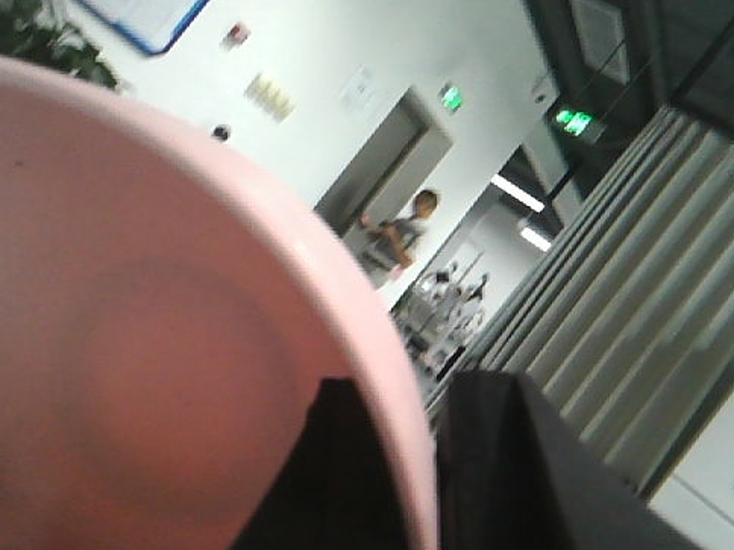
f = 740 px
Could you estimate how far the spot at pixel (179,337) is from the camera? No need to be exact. 15 cm.
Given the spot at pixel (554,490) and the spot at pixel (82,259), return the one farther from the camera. The spot at pixel (82,259).
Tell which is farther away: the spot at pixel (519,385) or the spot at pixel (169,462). The spot at pixel (169,462).
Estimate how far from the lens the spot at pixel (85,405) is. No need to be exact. 16 cm.
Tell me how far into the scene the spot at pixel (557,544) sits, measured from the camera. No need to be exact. 8 cm.
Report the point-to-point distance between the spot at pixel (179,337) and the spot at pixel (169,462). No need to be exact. 3 cm.
